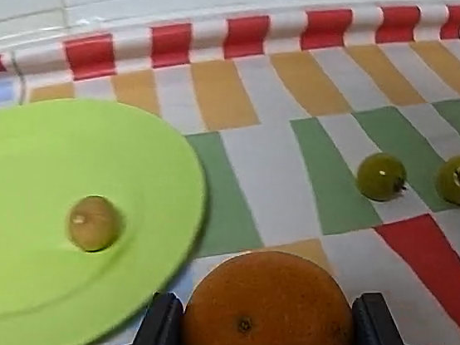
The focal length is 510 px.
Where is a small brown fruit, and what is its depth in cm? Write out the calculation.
Location: (94, 222)
Endpoints: (94, 196), (94, 252)
Span in the image = 252 - 196 = 56 px
Physical span ≈ 2.8 cm
Depth = focal length · physical span / span in the image = 510 · 2.8 / 56 = 25.5 cm
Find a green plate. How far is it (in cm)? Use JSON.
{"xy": [40, 276], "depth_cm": 24.4}
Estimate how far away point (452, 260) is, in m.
0.261
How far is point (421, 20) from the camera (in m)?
0.470
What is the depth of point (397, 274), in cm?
25.4
